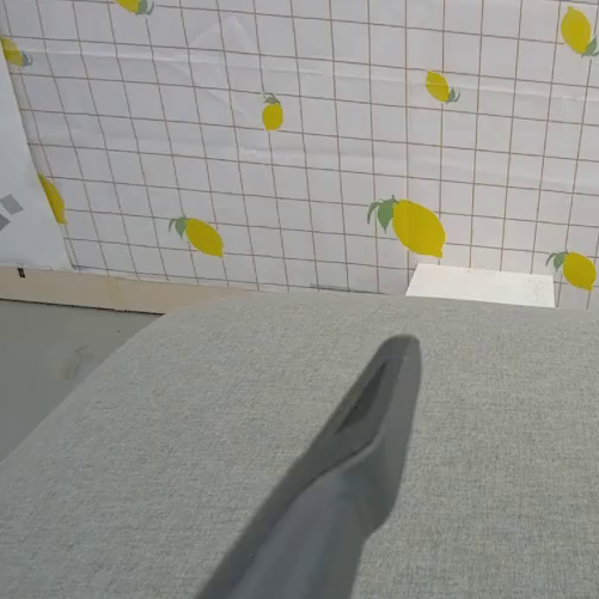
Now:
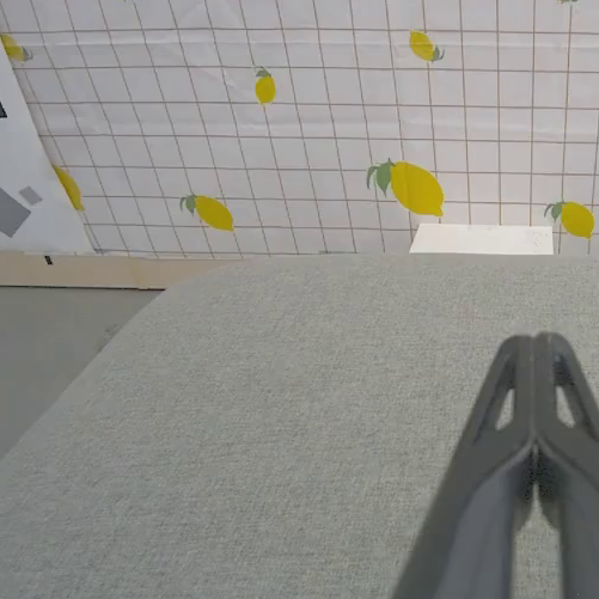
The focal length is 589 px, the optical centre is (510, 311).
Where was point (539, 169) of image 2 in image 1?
[545, 217]
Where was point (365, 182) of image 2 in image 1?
[365, 217]
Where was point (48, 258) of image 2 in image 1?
[21, 271]
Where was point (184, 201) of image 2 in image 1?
[174, 223]
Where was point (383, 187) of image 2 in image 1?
[383, 223]
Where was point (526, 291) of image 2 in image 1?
[556, 347]
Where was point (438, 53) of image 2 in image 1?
[453, 95]
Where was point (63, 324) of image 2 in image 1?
[30, 341]
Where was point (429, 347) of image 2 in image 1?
[456, 404]
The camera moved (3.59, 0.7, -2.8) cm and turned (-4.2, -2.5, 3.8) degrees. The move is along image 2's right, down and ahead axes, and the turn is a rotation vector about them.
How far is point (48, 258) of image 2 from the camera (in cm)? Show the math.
Match in image 1: (21, 271)
Lens distortion: too large to triangulate
Depth ≈ 105.1 cm
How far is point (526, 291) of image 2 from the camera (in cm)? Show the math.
Match in image 1: (556, 347)
Lens distortion: small
Corrected for the turn = (556, 347) rotated by (4.2, 2.5, -3.8) degrees = (583, 300)
Parallax in x = 583 - 526 = 57 px
Pixels from centre = 583 - 510 = 73 px
Depth = (focal length × move right - pixels from centre × move ahead) / parallax = (589 × 3.59 - 73 × (-2.8)) / 57 = (2114.51 - (-204.4)) / 57 = 2318.91 / 57 = 40.7 cm
